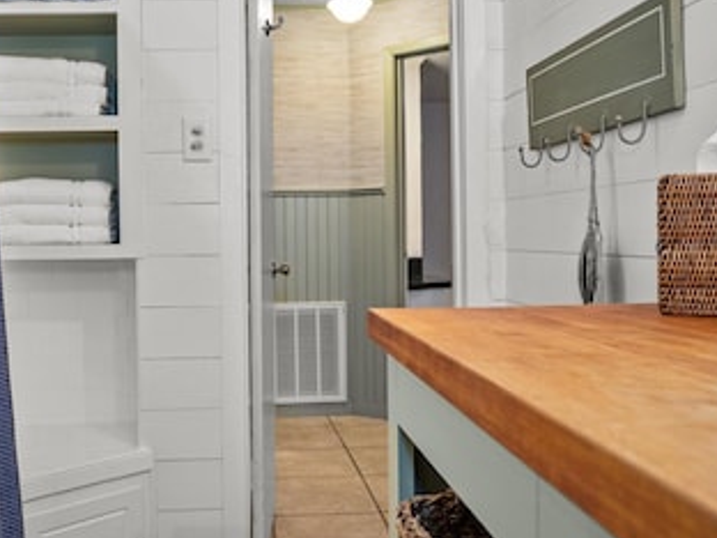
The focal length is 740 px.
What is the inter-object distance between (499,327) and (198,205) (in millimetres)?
1482

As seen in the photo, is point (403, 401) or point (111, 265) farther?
point (111, 265)

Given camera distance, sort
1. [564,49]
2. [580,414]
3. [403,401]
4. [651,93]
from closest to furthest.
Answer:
[580,414]
[403,401]
[651,93]
[564,49]

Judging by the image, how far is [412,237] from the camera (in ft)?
14.9

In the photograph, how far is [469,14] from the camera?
7.73ft

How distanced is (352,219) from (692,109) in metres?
3.16

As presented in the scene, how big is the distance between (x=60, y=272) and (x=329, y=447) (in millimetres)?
1992

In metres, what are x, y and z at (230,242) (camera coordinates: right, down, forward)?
(-0.39, -0.08, 2.20)

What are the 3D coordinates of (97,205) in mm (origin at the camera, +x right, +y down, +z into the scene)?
(-756, -183, 2058)

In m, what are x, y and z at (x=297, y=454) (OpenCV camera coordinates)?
(-0.32, 0.94, 3.75)

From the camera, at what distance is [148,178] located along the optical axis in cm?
215

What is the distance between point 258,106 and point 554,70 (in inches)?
35.4

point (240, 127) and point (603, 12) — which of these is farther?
point (240, 127)

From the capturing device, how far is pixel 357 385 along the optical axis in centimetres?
449

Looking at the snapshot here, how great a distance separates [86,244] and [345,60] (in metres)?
2.86

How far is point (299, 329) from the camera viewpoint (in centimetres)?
444

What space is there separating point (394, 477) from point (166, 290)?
1.30 metres

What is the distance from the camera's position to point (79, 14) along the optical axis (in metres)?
2.03

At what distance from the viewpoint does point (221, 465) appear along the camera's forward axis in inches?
86.8

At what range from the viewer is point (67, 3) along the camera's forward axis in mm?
2006

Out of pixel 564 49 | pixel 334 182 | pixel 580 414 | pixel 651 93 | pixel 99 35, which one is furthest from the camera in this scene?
pixel 334 182

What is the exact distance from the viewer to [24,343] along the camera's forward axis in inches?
89.9
